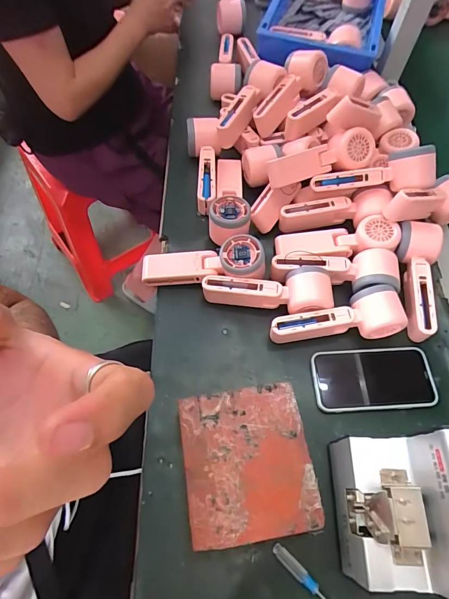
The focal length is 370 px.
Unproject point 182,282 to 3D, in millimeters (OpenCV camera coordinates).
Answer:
(-58, -23, 510)

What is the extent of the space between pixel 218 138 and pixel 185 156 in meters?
0.095

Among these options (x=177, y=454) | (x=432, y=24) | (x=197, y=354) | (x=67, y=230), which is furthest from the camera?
(x=67, y=230)

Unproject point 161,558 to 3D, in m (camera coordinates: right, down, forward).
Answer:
(-0.063, 0.262, 0.374)

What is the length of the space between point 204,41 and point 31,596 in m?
0.940

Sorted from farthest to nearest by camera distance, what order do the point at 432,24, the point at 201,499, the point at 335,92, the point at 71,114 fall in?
1. the point at 432,24
2. the point at 71,114
3. the point at 335,92
4. the point at 201,499

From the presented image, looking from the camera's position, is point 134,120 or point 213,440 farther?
point 134,120

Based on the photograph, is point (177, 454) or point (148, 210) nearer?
point (177, 454)

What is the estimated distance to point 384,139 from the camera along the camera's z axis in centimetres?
58.6

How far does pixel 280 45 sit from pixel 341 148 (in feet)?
0.864

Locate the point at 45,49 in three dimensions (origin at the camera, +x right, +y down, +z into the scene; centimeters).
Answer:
(-28.8, -40.3, 59.6)

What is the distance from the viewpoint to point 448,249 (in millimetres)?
562

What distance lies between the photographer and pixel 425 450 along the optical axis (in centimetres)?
35.2

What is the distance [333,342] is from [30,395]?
381 millimetres

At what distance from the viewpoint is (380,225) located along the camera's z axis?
0.505 m

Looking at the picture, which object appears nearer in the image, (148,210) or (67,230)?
(148,210)

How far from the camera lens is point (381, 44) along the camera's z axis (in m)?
0.696

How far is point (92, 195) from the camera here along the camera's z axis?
912 mm

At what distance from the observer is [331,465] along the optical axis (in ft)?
1.327

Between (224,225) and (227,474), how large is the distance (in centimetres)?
30.4

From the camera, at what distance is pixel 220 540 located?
0.352 meters

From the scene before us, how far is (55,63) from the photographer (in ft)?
2.033
